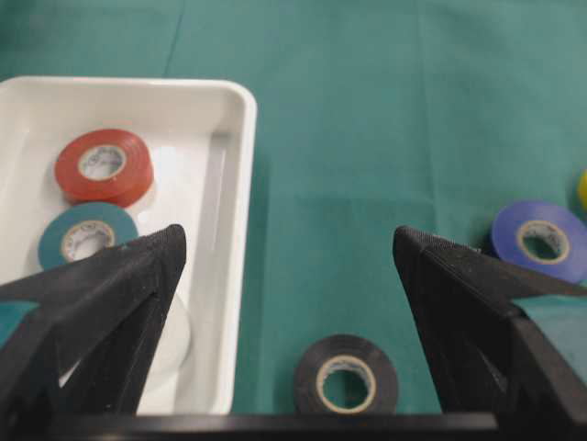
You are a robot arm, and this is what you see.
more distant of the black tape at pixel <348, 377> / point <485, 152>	point <485, 152>
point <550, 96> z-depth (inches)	21
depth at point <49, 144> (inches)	20
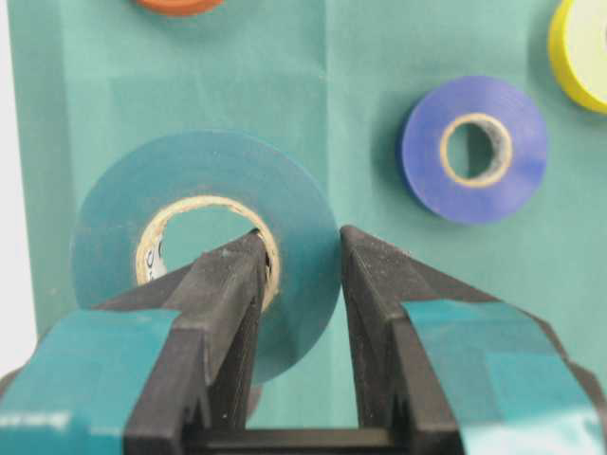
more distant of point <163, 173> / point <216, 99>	point <216, 99>
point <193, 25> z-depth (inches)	12
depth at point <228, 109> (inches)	13
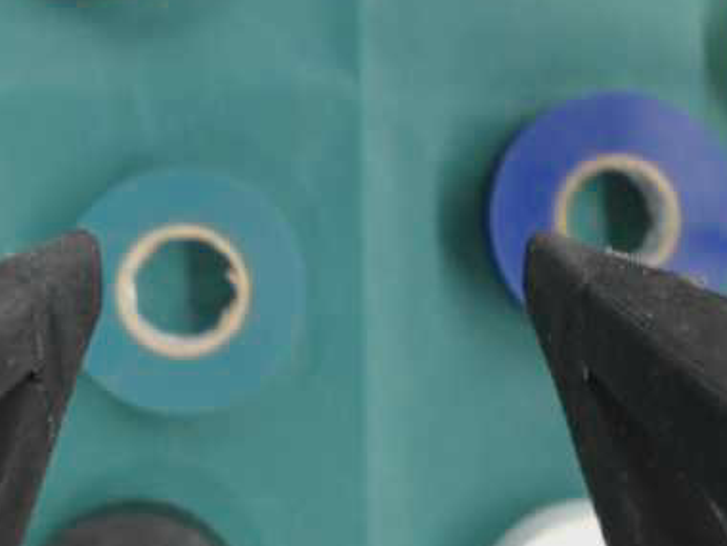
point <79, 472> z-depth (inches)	14
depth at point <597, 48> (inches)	15
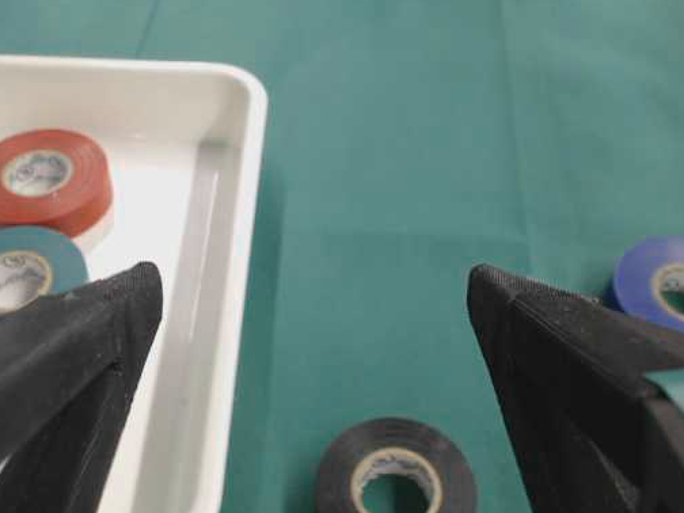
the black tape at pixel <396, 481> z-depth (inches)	15
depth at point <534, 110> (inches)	22
